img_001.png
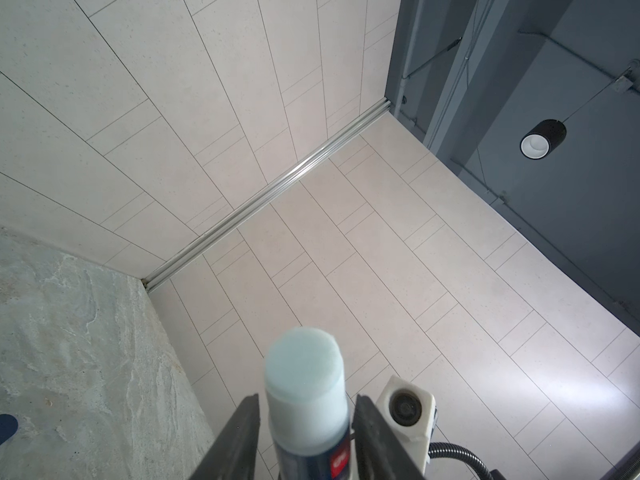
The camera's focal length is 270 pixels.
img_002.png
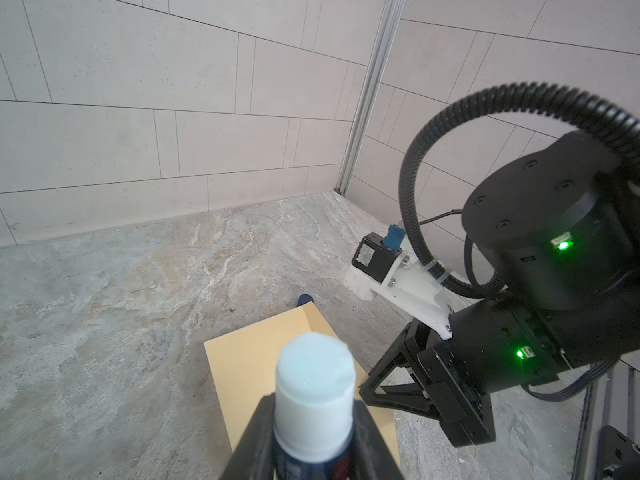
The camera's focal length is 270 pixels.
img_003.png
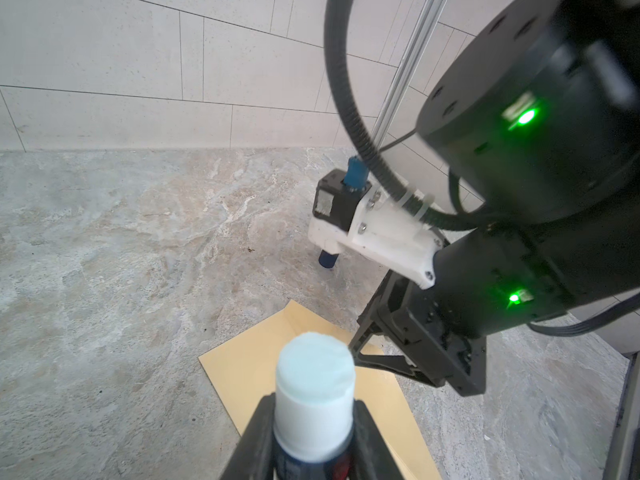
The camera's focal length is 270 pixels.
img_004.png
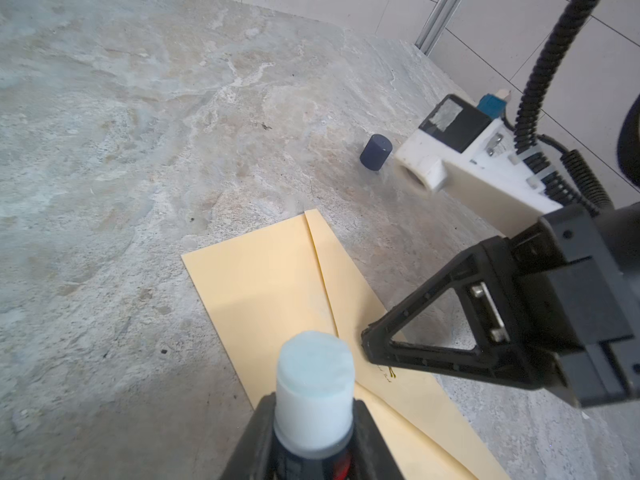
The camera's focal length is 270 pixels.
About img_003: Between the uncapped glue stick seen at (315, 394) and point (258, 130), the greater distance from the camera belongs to point (258, 130).
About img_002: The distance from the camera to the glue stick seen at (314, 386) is 68 mm.
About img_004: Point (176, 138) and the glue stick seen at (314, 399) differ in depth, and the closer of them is the glue stick seen at (314, 399).
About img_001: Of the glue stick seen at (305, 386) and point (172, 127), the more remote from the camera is point (172, 127).
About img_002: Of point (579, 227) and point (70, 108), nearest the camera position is point (579, 227).
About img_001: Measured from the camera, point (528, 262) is 762 mm away.
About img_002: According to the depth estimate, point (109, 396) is 276 mm from the camera.
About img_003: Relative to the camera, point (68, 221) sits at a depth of 318 mm.
